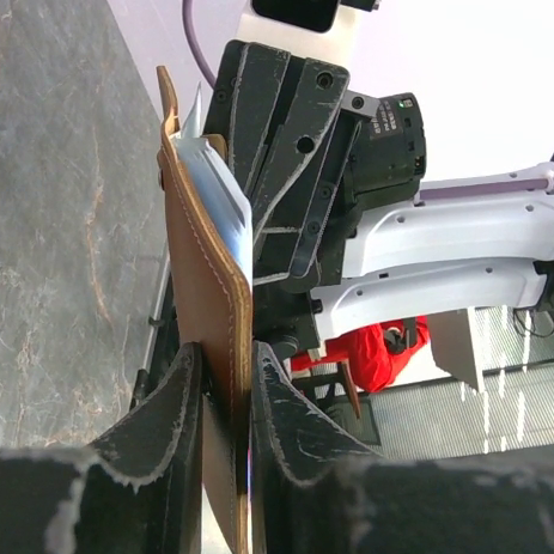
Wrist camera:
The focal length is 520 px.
What distance lies between the brown leather at pixel <209, 281> and the tips of the gripper (m)? Just the number. 0.040
